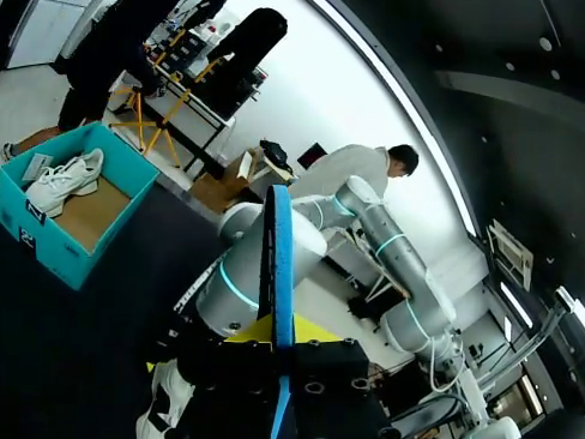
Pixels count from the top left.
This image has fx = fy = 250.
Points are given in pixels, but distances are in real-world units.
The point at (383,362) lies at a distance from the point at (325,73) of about 4.05 metres.
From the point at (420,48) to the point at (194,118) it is 2.95 metres.
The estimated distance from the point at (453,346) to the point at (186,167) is 2.96 metres.
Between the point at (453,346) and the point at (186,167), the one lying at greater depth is the point at (186,167).
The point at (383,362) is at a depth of 3.17 metres.
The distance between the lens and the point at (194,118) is 2.89 metres.
